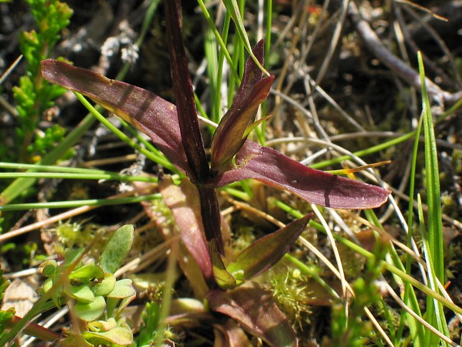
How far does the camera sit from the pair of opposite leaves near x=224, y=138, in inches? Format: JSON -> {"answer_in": 3.4}
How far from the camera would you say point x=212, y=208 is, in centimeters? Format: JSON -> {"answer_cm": 9.4}
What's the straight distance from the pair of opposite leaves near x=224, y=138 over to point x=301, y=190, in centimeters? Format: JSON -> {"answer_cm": 1.3}
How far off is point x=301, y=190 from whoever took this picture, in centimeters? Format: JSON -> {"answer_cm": 8.9}
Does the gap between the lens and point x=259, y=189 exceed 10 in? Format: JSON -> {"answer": false}
